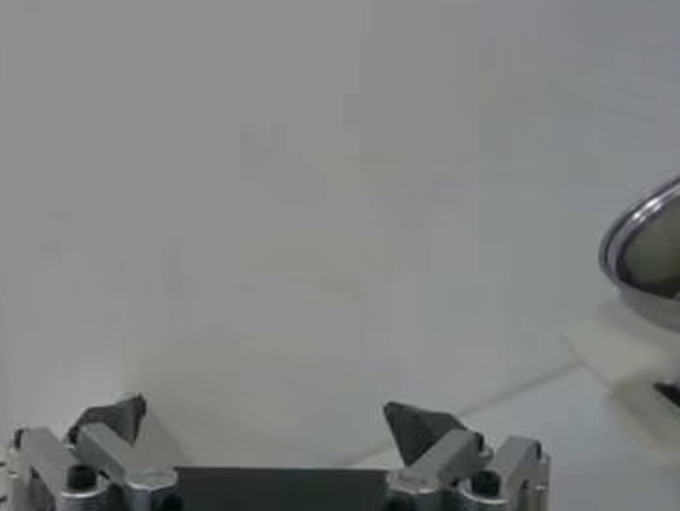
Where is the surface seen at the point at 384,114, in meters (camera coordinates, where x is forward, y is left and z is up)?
(0.671, -0.045, 0.150)

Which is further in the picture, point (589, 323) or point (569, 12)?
point (569, 12)

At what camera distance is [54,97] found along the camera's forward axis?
66.0cm

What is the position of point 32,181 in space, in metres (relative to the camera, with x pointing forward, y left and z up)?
(0.677, 0.362, 0.087)

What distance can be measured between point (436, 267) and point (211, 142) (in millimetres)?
287

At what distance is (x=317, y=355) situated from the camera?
72.3 centimetres

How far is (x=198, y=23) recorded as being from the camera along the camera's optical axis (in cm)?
64.9

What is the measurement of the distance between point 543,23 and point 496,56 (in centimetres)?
5.3

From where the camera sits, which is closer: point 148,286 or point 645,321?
point 645,321

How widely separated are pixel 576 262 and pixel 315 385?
12.53 inches

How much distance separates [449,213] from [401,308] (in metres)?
0.118

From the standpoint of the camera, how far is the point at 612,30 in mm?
658

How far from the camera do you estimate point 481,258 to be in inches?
27.77

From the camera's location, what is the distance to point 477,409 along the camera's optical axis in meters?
0.728

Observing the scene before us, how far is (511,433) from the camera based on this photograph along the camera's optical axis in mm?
665

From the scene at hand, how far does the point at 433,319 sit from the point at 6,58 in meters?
0.571

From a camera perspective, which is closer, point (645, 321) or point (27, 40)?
point (645, 321)

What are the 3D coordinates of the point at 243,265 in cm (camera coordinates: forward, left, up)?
(70.1, 11.3, -1.2)

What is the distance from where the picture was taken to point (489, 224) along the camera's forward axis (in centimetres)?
69.8

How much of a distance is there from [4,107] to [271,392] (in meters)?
0.460

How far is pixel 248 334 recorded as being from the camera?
71.7cm
